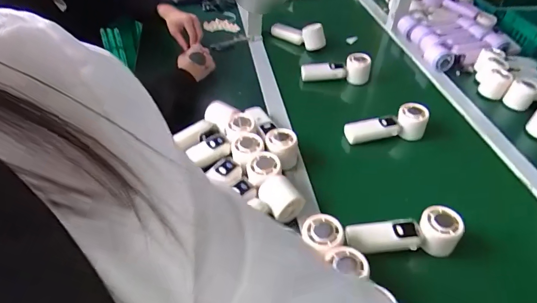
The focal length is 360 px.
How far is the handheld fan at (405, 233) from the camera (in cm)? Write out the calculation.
Opposite edges: (345, 230), (465, 230)
True size ≈ 18.0 cm
Size in pixels = 465 − 345 = 120 px
Distance from the camera = focal length × true size / size in pixels = 360 × 18.0 / 120 = 54.0 cm
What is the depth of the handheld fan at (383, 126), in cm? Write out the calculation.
Opposite edges: (344, 125), (428, 120)
True size ≈ 17.1 cm
Size in pixels = √((428 − 344)² + (125 − 120)²) = 84 px
Distance from the camera = focal length × true size / size in pixels = 360 × 17.1 / 84 = 73.3 cm
